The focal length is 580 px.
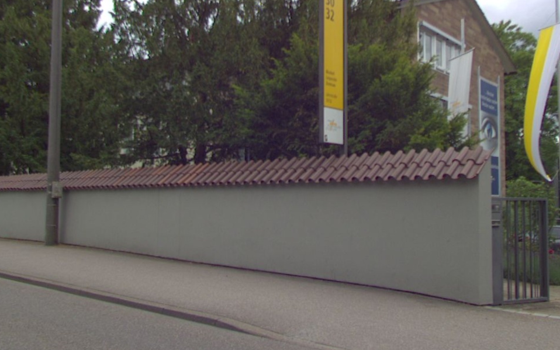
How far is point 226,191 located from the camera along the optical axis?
11198 mm

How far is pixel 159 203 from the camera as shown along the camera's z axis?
12.6m

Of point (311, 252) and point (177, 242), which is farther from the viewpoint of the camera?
point (177, 242)

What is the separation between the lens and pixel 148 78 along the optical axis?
15.1 meters

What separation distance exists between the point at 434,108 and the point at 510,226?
2625 mm

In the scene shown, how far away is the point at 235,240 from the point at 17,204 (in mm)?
9247

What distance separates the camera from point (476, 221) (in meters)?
7.95

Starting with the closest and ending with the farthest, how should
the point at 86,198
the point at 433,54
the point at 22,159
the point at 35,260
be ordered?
the point at 433,54, the point at 35,260, the point at 86,198, the point at 22,159

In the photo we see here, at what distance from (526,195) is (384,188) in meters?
2.10

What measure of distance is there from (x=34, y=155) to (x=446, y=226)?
20214 mm

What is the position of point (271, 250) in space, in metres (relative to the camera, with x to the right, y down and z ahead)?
(-0.14, 1.32, 10.38)

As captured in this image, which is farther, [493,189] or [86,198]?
[86,198]

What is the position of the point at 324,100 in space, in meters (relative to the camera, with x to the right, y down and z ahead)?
(0.75, -1.21, 9.79)

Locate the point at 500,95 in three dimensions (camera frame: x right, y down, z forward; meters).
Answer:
(11.80, -4.14, 31.37)

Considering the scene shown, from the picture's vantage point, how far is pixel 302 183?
32.7 ft

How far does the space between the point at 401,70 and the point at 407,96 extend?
1.97 feet

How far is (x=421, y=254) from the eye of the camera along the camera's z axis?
27.7 ft

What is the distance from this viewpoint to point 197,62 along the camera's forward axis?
15761mm

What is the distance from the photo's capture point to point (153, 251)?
496 inches

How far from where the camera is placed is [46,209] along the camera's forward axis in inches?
631

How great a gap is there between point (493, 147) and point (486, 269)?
65.7 inches

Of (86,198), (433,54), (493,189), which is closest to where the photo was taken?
(493,189)

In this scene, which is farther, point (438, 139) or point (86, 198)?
point (86, 198)
